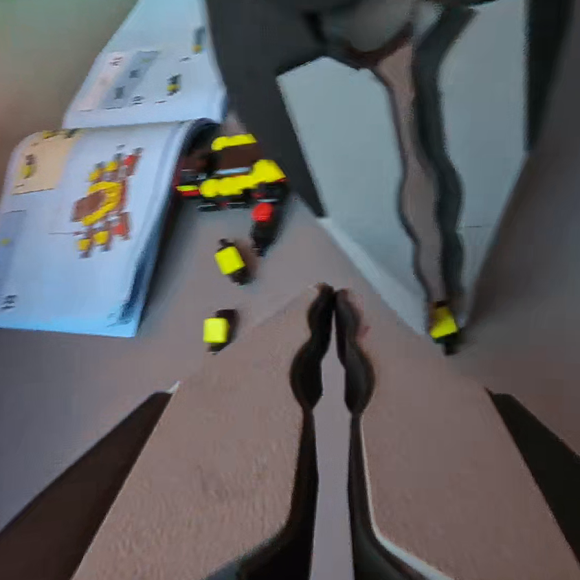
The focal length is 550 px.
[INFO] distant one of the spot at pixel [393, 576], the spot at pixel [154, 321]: spot at pixel [154, 321]
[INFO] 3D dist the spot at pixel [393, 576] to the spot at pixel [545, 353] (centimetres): 14.3
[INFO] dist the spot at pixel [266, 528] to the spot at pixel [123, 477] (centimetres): 2.3
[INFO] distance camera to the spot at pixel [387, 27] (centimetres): 16.5
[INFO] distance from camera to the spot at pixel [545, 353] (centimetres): 18.5
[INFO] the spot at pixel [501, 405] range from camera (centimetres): 8.9
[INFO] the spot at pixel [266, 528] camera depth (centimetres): 7.0
